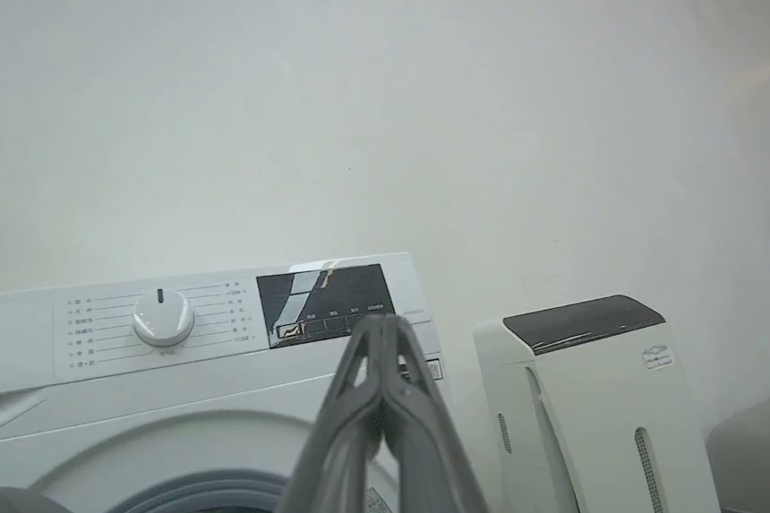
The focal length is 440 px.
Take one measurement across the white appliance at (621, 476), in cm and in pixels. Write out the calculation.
Actual size ≈ 41.3 cm
Opposite edges: (504, 500), (706, 459)
Size in the image = √((706 − 504)² + (500 − 459)²) = 206 px
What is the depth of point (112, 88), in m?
0.958
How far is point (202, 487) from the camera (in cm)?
41.9
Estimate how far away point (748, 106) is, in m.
1.554
